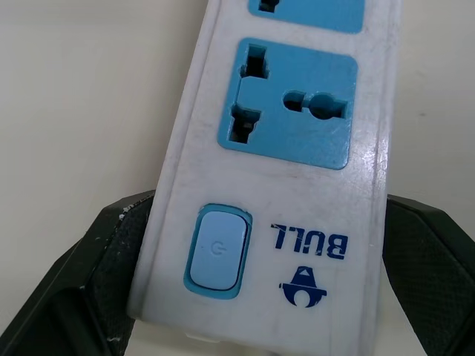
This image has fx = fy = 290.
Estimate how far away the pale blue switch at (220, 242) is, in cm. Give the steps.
Real size ≈ 1.8 cm
Edge pixels: (211, 288), (226, 212)
Apparent size = √((226 − 211)² + (288 − 212)²) = 77 px
Depth = focal length × real size / apparent size = 290 × 1.8 / 77 = 6.8 cm
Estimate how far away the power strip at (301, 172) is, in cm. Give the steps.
Real size ≈ 5.7 cm
Edge pixels: (165, 160), (385, 180)
Apparent size = √((385 − 165)² + (180 − 160)²) = 221 px
Depth = focal length × real size / apparent size = 290 × 5.7 / 221 = 7.5 cm
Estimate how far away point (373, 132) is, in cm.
7.7
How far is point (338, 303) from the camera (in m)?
0.068
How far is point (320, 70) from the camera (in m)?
0.081
